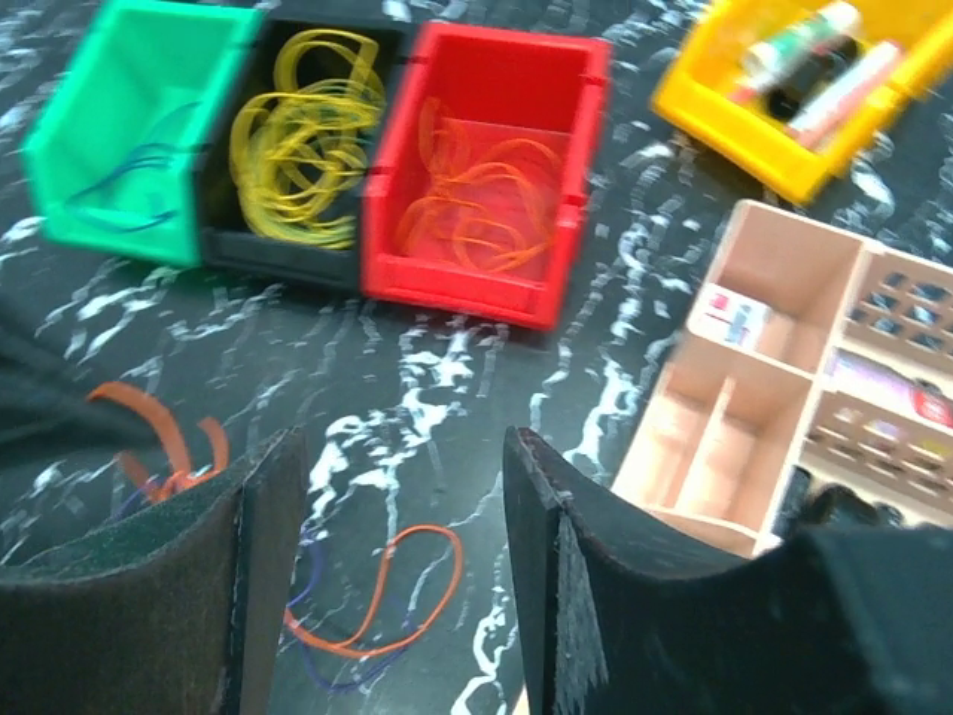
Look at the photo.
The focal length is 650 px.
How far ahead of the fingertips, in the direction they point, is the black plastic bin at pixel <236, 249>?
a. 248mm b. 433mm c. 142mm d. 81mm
a
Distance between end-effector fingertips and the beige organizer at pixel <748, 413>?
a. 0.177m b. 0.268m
b
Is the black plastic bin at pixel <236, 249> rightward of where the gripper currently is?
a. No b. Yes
a
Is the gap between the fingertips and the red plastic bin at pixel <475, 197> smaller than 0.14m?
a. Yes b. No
b
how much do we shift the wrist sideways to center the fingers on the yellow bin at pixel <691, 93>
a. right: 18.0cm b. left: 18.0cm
a
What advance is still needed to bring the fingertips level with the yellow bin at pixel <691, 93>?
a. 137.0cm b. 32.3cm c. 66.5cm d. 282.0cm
b
